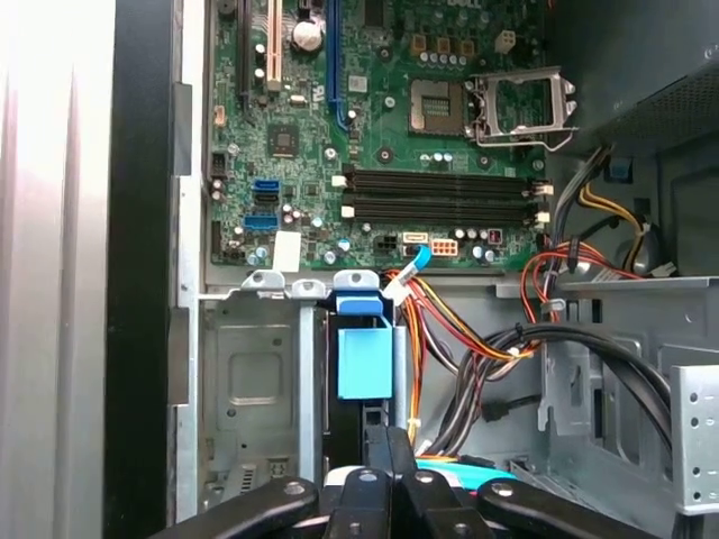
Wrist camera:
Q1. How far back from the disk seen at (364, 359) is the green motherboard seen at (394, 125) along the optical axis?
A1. 15.2 centimetres.

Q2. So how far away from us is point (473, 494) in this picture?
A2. 10.9 centimetres.

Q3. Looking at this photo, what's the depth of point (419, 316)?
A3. 27.1 centimetres.

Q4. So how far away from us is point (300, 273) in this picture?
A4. 30.9 centimetres.

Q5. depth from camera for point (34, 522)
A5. 28.5 centimetres.

